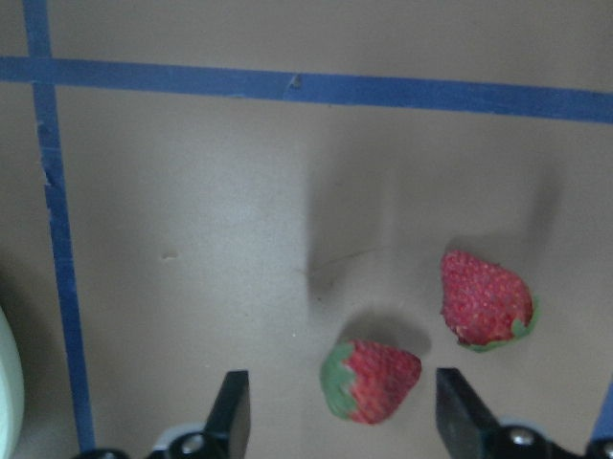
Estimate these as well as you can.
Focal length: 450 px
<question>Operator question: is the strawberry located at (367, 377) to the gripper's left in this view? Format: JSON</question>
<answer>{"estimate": false}</answer>
